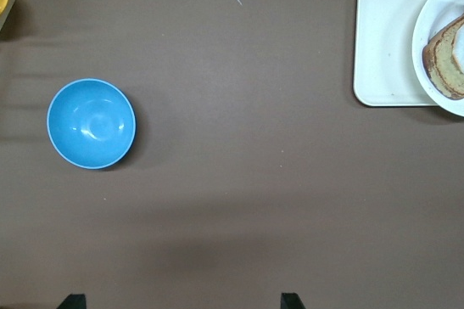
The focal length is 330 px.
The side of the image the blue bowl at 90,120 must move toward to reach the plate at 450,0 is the right.
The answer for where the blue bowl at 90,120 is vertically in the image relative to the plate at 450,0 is down.
